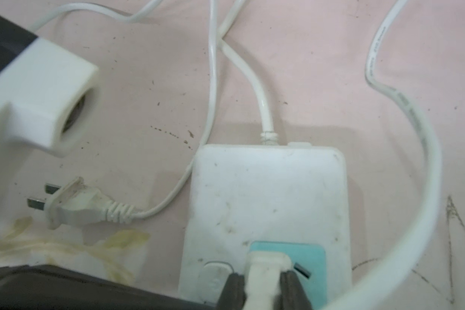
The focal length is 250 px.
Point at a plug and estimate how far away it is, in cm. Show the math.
Position in the image: (77, 205)
Endpoints: (80, 177), (83, 225)
Span in pixels = √((83 − 80)² + (225 − 177)²) = 48 px
True span ≈ 2.8 cm
Depth = focal length × true span ÷ span in pixels = 250 × 2.8 ÷ 48 = 14.6 cm
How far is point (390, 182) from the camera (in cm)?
14.5
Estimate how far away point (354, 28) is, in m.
0.176
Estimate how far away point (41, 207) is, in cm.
16.2
